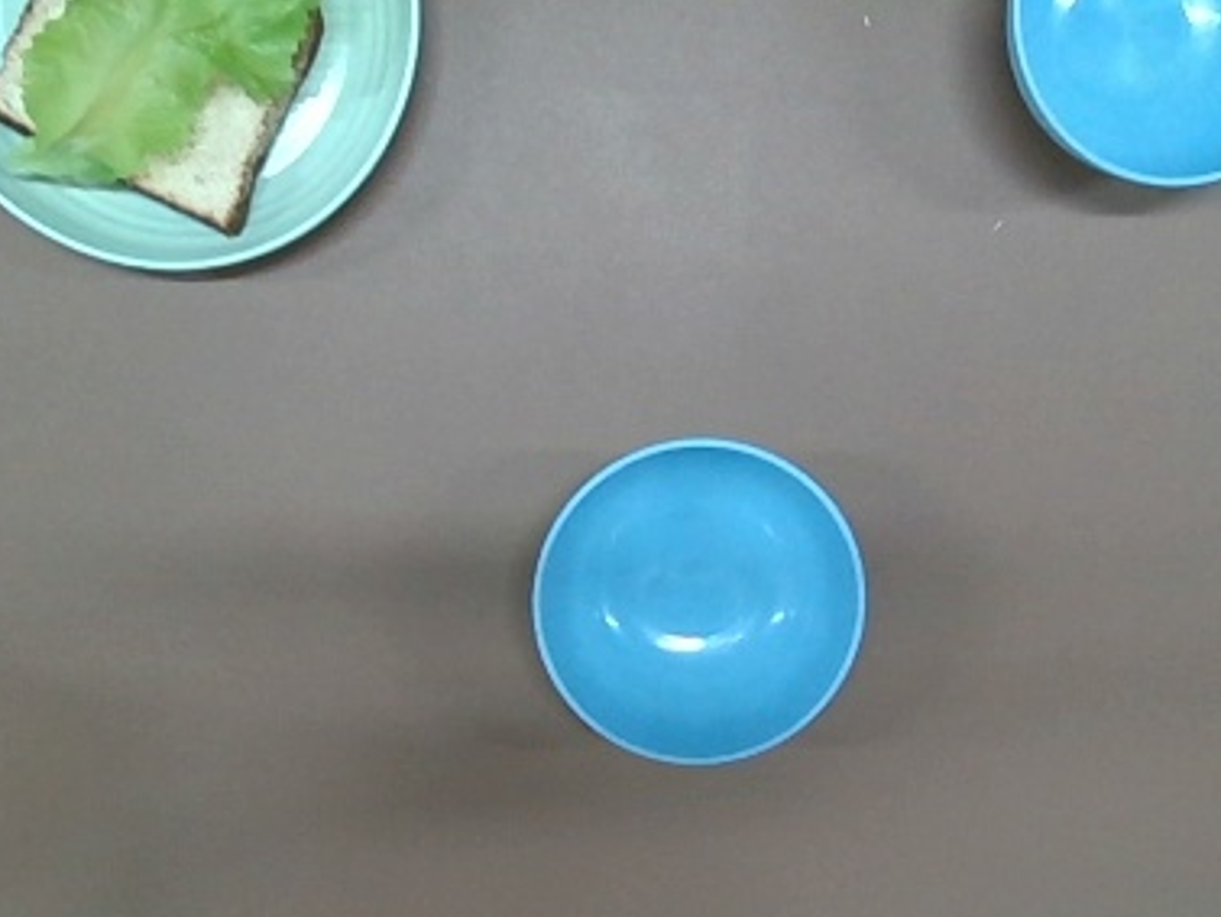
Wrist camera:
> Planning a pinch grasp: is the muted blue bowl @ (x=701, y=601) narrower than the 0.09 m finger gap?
nope
